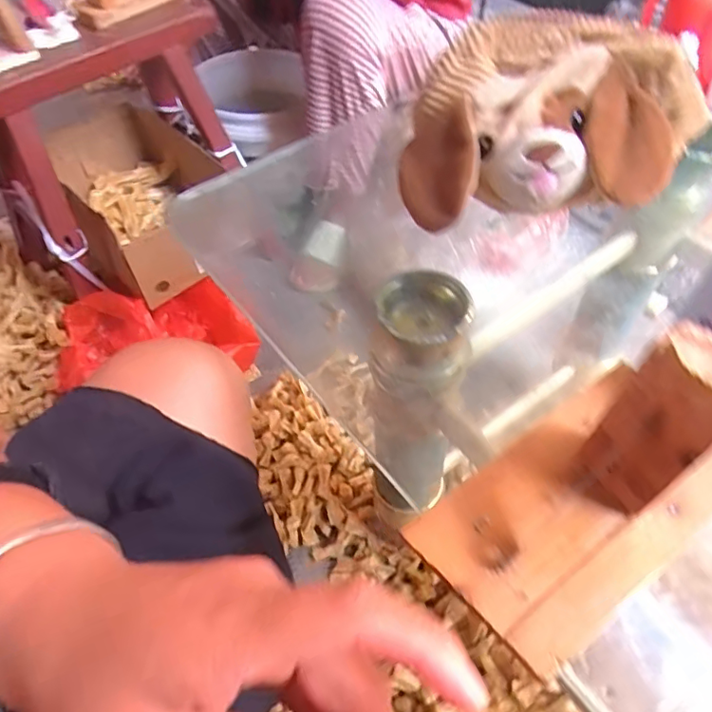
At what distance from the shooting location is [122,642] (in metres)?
0.161

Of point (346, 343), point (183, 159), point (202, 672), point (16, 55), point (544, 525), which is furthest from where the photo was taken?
point (346, 343)

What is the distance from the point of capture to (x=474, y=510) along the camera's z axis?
27.0 centimetres

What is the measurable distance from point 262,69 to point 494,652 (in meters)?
1.065

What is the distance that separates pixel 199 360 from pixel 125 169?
0.676m

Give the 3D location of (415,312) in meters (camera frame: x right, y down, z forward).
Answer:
(0.046, -0.033, 0.427)

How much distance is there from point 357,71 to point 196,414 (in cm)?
60.6

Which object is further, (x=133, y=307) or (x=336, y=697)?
(x=133, y=307)

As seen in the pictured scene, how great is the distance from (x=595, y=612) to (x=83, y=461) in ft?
1.086

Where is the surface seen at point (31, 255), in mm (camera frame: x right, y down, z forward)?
(-547, -168, 944)

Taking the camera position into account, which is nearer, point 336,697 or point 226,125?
point 336,697

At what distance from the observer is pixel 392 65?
88.3cm

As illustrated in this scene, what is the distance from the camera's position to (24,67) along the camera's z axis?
2.210 ft

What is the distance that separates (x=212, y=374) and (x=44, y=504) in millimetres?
205

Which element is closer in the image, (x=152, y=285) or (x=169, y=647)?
(x=169, y=647)

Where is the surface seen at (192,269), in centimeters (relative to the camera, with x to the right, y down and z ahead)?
(-23.9, -12.6, 81.0)

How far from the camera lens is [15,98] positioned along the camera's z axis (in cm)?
69.8

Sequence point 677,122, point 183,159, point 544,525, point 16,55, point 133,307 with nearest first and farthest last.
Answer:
1. point 544,525
2. point 677,122
3. point 16,55
4. point 133,307
5. point 183,159

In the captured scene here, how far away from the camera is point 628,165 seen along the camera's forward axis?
39.7cm

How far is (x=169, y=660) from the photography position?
15.4 centimetres

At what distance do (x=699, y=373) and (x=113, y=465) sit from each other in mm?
352

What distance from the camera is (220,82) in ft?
3.449

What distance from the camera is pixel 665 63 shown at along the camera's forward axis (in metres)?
0.405
